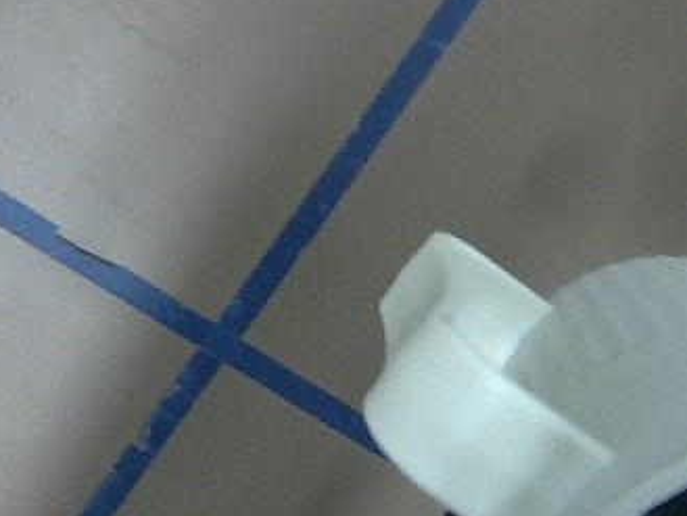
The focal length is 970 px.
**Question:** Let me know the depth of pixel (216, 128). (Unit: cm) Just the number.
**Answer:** 31.1

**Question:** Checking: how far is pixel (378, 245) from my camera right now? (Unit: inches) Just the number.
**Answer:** 12.6

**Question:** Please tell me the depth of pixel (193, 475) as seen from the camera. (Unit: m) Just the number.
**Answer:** 0.340

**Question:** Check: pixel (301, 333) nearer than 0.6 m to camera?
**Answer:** yes

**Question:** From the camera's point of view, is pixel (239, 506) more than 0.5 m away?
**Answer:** no

